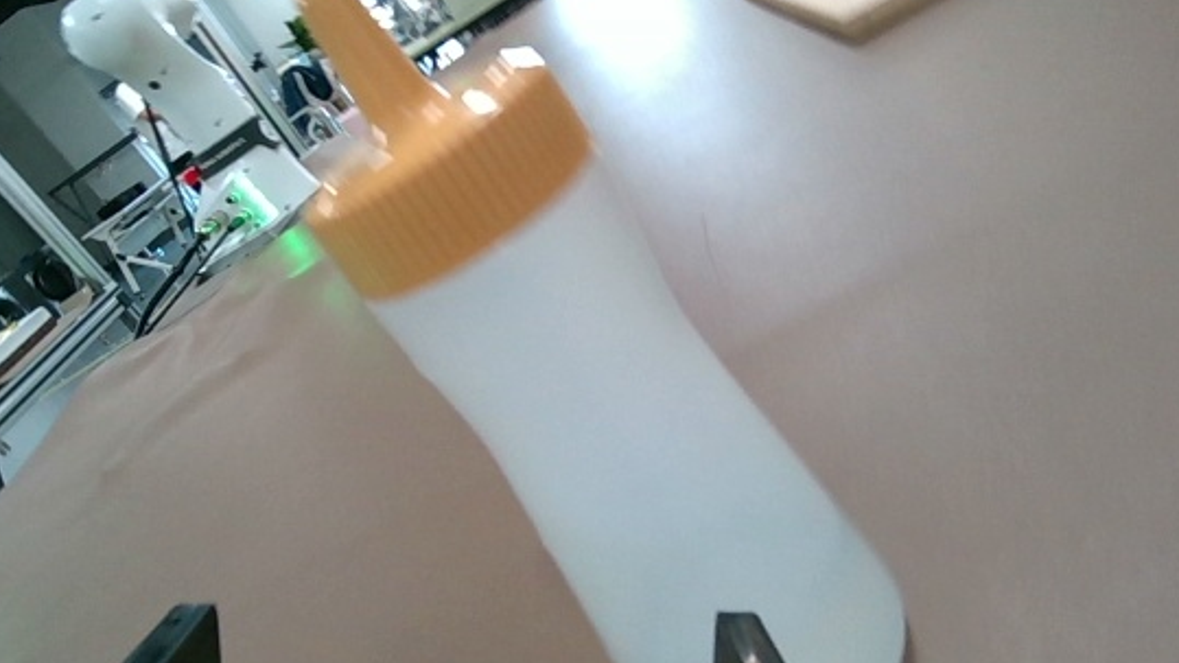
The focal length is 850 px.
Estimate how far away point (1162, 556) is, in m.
0.180
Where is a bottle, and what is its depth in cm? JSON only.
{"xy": [591, 429], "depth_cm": 15.1}
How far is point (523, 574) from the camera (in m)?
0.294
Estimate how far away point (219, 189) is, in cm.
122.9
